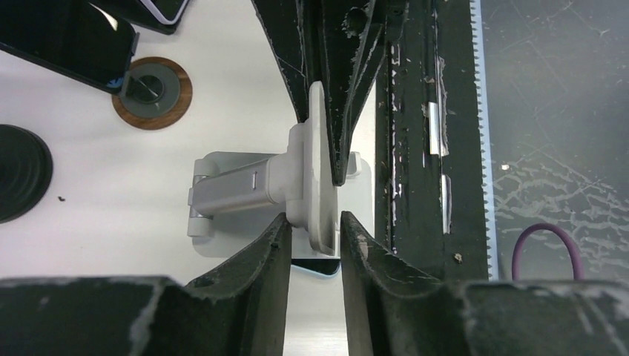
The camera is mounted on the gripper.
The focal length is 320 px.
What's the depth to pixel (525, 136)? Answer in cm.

~41.1 centimeters.

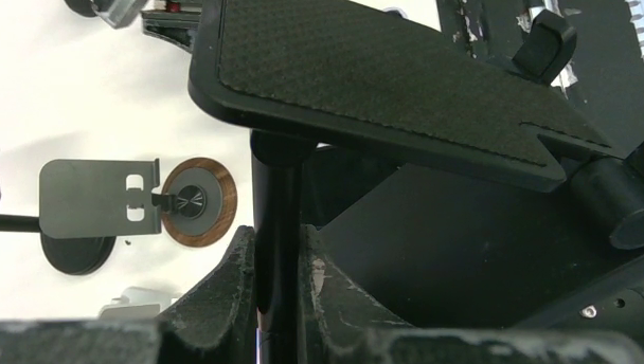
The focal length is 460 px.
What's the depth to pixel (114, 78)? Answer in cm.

~53.6 centimeters.

